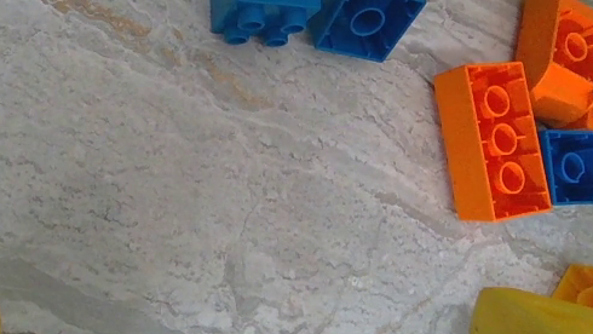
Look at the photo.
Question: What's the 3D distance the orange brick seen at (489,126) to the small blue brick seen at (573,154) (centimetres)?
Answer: 4.3 cm

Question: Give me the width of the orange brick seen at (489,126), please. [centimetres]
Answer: 3.6 cm

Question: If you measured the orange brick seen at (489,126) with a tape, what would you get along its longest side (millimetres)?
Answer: 62 mm

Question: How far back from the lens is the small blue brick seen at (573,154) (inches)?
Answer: 7.9 in

